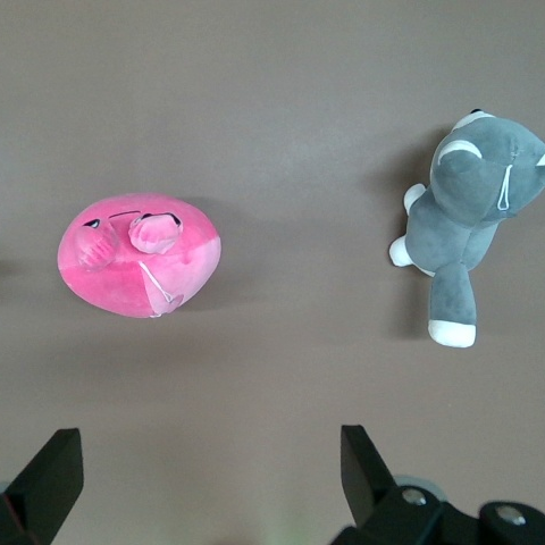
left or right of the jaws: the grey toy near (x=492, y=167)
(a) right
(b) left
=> (a)
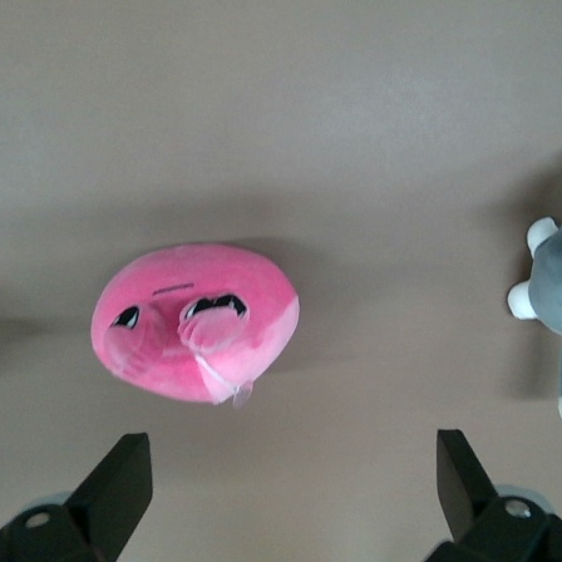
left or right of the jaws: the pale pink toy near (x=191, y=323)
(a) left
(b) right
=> (a)
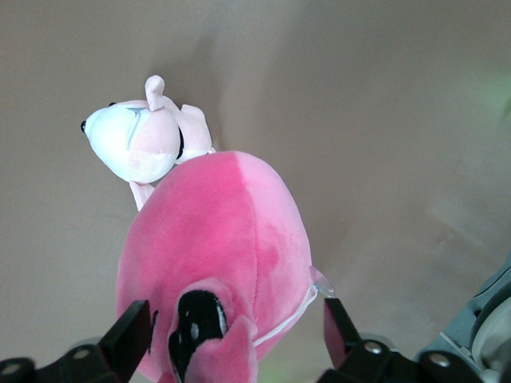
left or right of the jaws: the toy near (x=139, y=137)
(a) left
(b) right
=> (a)
